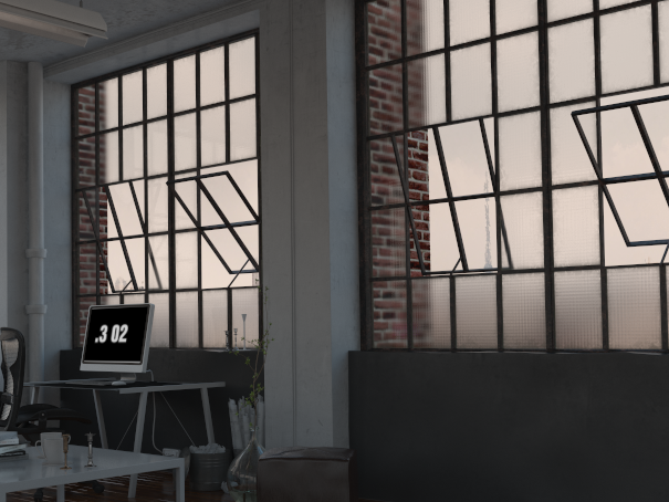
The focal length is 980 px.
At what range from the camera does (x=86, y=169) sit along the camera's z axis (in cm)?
816

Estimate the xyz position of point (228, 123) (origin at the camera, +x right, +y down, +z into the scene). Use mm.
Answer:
(-774, -928, 7128)

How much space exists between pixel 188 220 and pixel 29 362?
1.81 meters

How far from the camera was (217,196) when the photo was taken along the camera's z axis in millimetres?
6893

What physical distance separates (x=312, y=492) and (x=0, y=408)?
259 cm

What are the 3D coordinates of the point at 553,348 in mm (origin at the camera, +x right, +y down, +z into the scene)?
(1185, 535, 5452)

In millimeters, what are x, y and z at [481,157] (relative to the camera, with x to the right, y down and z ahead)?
(833, -531, 5724)

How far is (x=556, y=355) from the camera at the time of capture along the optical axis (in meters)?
5.28

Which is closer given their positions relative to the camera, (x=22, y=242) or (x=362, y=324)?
(x=362, y=324)

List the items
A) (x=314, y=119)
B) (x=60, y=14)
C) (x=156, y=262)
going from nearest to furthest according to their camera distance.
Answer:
(x=60, y=14) < (x=314, y=119) < (x=156, y=262)

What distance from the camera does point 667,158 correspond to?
5079mm

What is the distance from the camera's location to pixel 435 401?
18.8 feet

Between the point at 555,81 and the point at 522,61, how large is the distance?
245 mm

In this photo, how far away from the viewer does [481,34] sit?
19.2 ft

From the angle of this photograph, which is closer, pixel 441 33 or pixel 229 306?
pixel 441 33

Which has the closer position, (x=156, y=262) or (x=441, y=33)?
(x=441, y=33)

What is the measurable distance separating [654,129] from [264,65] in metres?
2.58

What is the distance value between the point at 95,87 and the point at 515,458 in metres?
4.74

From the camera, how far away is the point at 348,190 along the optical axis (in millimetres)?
6254

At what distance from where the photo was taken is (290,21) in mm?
6364

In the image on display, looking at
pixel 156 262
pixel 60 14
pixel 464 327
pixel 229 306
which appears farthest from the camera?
pixel 156 262

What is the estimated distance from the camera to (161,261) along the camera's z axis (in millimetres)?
7511

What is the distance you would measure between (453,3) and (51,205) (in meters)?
3.86
